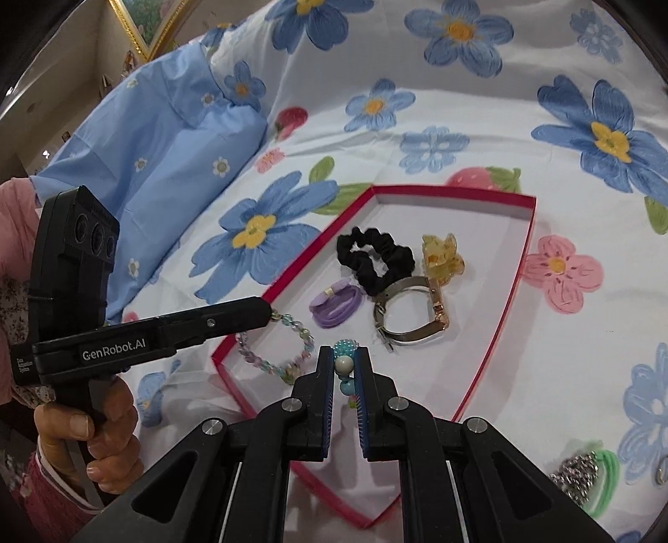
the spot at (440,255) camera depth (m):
0.20
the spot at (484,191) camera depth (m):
0.22
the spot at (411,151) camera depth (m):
0.36
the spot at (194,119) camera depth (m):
0.60
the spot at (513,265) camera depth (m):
0.18
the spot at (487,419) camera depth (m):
0.12
